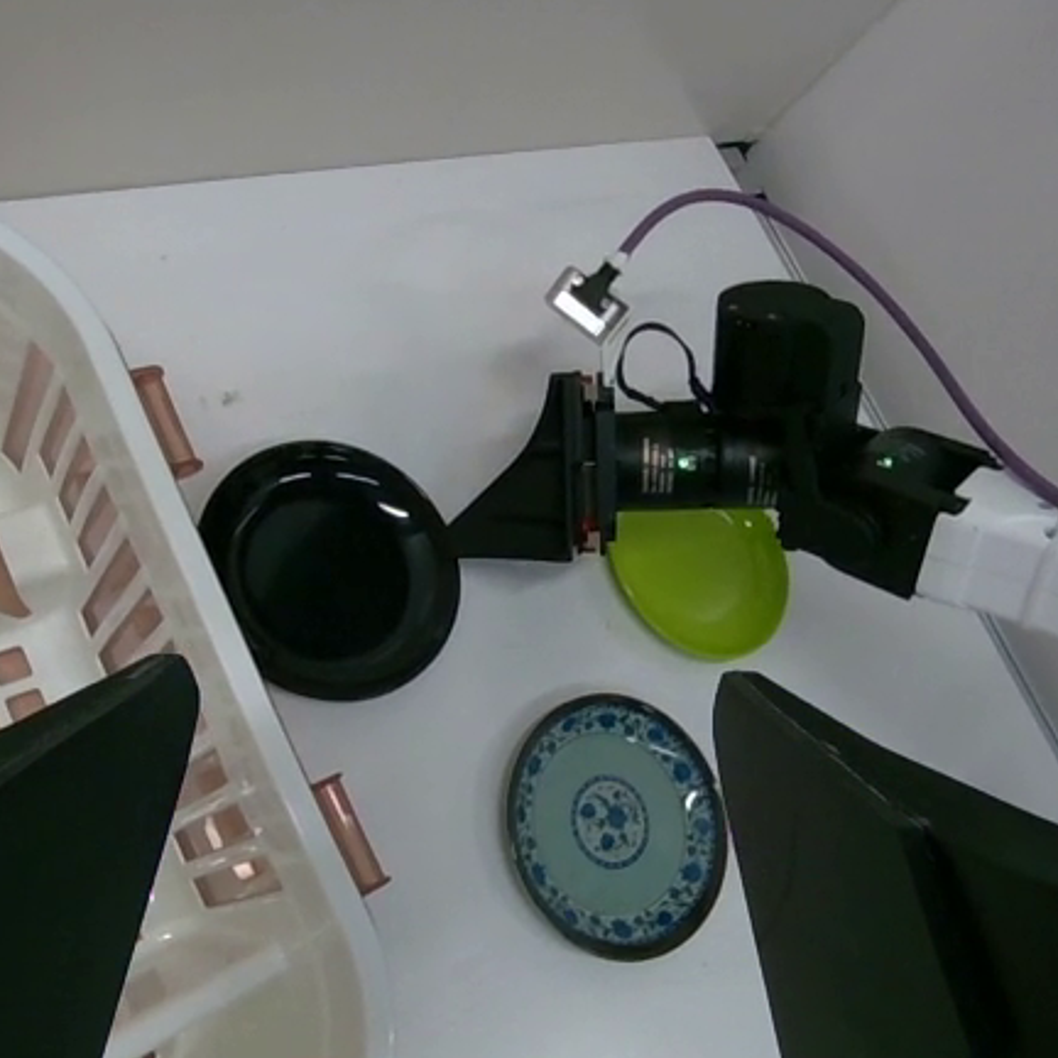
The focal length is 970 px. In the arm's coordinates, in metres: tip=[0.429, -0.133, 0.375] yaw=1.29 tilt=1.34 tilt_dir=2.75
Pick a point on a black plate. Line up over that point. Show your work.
Black plate: pixel (326, 569)
Spot straight below the gripper: (135, 900)
Error right in the picture ≈ 0.073 m
Error up in the picture ≈ 0.178 m
Picture right, in the arm's axes = (cos(yaw), sin(yaw)) = (cos(1.29), sin(1.29)) = (0.277, 0.961)
Picture up, in the arm's axes = (-sin(yaw), cos(yaw)) = (-0.961, 0.277)
Move = error right · picture right + error up · picture up = 0.073 · (0.277, 0.961) + 0.178 · (-0.961, 0.277) = (-0.151, 0.119) m
New position = tip + move = (0.429, -0.133) + (-0.151, 0.119) = (0.278, -0.014) m
Length of the move = √((-0.151)² + 0.119²) = 0.192 m
Lined up before the move (within 0.02 m)? 0.192 ≥ 0.02, so no
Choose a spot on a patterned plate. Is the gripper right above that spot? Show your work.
Patterned plate: pixel (615, 824)
Spot straight below the gripper: (135, 900)
Error right in the picture ≈ 0.262 m
Error up in the picture ≈ 0.057 m
Picture right, in the arm's axes = (cos(yaw), sin(yaw)) = (cos(1.29), sin(1.29)) = (0.277, 0.961)
Picture up, in the arm's axes = (-sin(yaw), cos(yaw)) = (-0.961, 0.277)
Move = error right · picture right + error up · picture up = 0.262 · (0.277, 0.961) + 0.057 · (-0.961, 0.277) = (0.018, 0.268) m
New position = tip + move = (0.429, -0.133) + (0.018, 0.268) = (0.447, 0.135) m
Length of the move = √(0.018² + 0.268²) = 0.269 m
Lined up (within 0.02 m)? 0.269 ≥ 0.02, so no
